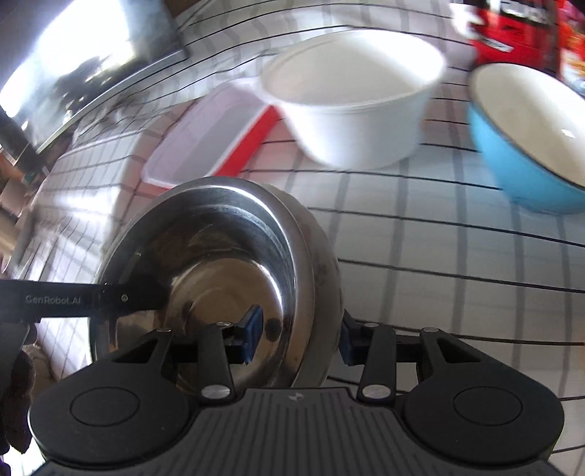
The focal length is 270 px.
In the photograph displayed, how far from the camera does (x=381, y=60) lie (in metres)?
0.20

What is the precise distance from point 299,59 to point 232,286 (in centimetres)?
20.8

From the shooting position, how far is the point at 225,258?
0.17 m

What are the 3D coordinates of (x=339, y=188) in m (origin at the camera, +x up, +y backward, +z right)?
(0.049, -0.221, 0.037)

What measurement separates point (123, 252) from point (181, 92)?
0.36 m

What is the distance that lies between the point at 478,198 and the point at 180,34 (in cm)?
37.3

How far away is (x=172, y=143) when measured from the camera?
0.927 feet

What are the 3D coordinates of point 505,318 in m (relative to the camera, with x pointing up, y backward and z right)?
(-0.047, -0.137, 0.138)

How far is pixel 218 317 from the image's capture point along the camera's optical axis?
0.532 feet

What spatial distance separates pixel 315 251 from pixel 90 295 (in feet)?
0.46

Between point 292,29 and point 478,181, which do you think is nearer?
point 478,181

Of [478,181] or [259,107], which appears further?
[259,107]

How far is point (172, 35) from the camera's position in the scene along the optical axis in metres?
0.24

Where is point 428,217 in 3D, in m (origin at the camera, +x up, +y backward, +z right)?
(0.022, -0.187, 0.099)

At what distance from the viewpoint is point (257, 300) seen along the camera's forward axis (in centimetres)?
16.1

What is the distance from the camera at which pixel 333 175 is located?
22.9 centimetres

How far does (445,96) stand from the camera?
0.24 meters

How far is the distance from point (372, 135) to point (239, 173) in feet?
0.45

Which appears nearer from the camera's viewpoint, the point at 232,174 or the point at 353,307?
the point at 353,307

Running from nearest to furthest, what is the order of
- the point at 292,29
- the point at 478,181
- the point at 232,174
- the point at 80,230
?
1. the point at 478,181
2. the point at 232,174
3. the point at 292,29
4. the point at 80,230

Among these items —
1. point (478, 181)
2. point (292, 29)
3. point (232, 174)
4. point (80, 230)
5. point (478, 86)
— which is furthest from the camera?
point (80, 230)

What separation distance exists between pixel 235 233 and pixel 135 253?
0.07 m

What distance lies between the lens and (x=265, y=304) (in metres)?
0.16
